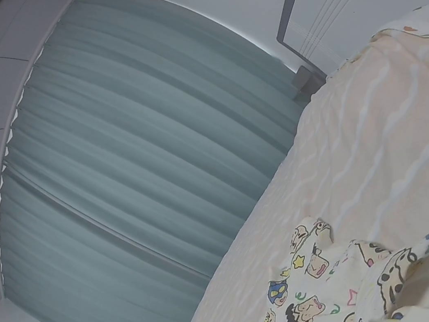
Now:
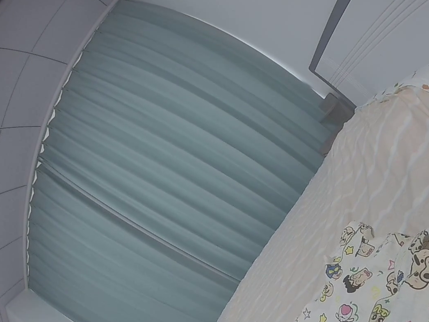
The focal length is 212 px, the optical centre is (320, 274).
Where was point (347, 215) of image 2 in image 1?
[304, 208]
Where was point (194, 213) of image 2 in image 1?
[158, 207]
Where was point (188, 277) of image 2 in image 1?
[158, 276]
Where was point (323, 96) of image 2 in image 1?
[295, 70]
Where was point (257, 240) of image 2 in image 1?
[228, 233]
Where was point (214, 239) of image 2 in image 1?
[182, 234]
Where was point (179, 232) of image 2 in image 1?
[145, 229]
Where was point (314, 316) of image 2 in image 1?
out of view
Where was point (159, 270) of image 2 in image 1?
[128, 271]
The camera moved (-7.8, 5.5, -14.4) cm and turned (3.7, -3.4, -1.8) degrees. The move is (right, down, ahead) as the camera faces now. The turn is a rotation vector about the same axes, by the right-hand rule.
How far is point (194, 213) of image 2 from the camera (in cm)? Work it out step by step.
Same point in image 1: (158, 207)
Lens distortion: too large to triangulate
Depth ≈ 155.3 cm
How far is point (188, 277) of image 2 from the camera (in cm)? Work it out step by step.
Same point in image 1: (158, 276)
Lens distortion: too large to triangulate
Depth ≈ 176.6 cm
